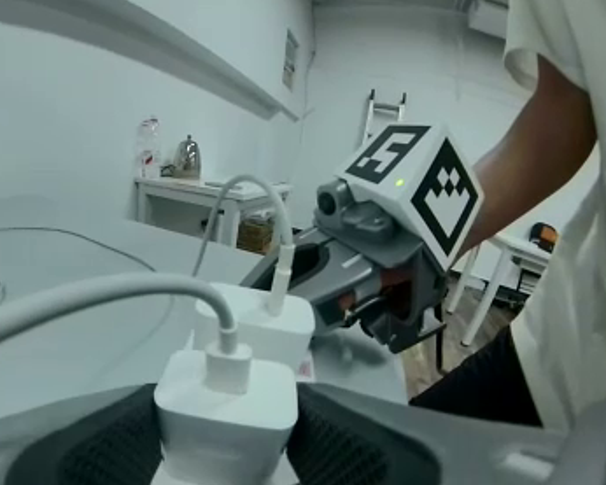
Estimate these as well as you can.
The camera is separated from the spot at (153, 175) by 1.142 m.
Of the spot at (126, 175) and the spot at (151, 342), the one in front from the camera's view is the spot at (151, 342).
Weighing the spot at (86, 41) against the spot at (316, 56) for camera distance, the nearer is the spot at (86, 41).
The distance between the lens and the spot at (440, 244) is 0.165 m.
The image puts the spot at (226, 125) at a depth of 1.855 m.
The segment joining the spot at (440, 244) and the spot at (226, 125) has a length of 2.013 m.
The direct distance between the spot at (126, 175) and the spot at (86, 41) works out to 0.622 m.
